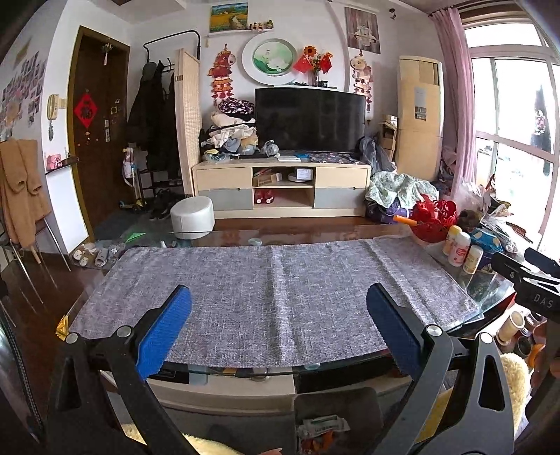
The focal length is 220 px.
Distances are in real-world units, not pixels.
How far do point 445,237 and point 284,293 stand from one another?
0.594 meters

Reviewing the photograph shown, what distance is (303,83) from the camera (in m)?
1.824

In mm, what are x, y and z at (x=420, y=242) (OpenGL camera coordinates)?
(506, -63, -661)

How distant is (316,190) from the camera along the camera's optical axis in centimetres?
175.3

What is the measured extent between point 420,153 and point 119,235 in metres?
2.901

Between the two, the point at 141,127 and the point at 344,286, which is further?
the point at 141,127

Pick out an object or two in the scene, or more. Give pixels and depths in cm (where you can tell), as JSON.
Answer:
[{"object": "dark bin", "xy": [336, 399], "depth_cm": 35.1}, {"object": "white stool", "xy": [191, 217], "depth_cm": 133.4}, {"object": "TV cabinet", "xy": [282, 189]}, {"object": "grey cloth", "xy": [273, 294], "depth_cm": 46.7}, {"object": "glass coffee table", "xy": [490, 287]}]

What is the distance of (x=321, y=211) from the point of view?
1831 millimetres

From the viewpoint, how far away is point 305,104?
1825 millimetres

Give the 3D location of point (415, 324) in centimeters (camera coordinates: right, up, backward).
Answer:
(5.6, -4.1, -7.0)

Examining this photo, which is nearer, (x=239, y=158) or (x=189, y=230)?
(x=189, y=230)

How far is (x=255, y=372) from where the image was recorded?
295mm

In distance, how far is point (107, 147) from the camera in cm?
176.4

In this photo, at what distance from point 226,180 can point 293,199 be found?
2.011ft

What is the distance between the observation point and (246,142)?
183.1 cm

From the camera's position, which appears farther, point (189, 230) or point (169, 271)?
point (189, 230)

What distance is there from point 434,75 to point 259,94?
5.711 feet

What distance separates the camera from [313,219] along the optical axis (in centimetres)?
182.2
